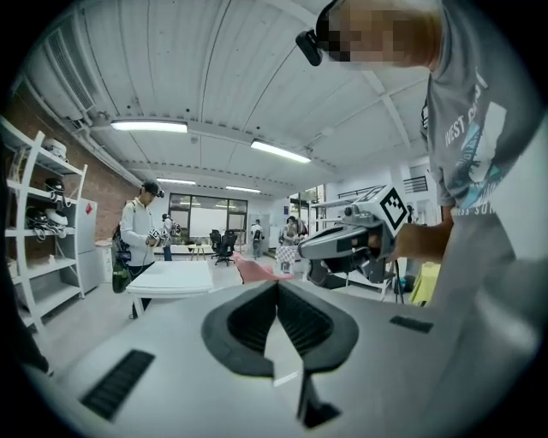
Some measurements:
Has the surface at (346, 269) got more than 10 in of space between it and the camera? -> no
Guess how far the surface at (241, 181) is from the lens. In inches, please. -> approximately 154.1 in
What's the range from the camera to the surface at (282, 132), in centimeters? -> approximately 200.2 cm
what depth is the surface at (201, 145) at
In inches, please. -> approximately 88.4 in
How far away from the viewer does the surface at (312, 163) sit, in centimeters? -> approximately 272.9 cm
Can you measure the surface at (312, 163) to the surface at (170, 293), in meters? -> approximately 3.106 m
